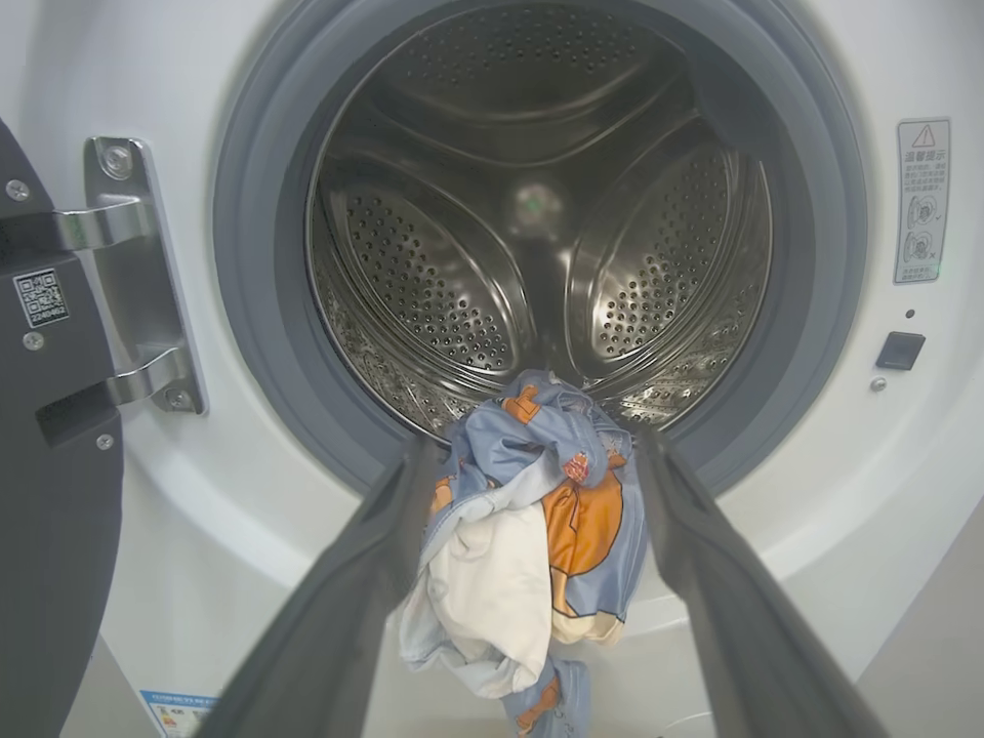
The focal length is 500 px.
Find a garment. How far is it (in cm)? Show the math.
Position in the image: (538, 447)
Endpoints: (490, 696), (578, 391)
Apparent span = √((578 − 490)² + (696 − 391)²) = 317 px
Actual span ≈ 18.9 cm
Depth = focal length × actual span ÷ apparent span = 500 × 18.9 ÷ 317 = 29.8 cm
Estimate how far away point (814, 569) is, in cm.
33.2
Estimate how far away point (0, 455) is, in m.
0.174
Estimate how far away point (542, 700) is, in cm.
31.0
